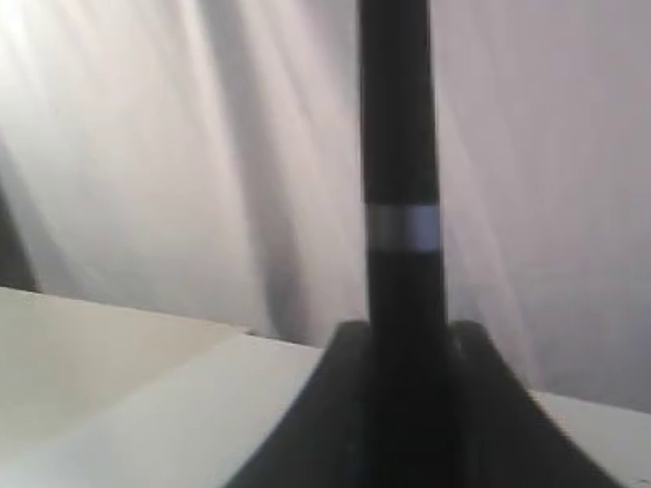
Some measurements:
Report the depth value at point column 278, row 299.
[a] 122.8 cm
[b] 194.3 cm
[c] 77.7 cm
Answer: [a]
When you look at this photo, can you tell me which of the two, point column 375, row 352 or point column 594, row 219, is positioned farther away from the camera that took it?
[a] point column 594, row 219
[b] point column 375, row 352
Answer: [a]
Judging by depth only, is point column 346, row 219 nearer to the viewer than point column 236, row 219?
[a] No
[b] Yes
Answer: [b]
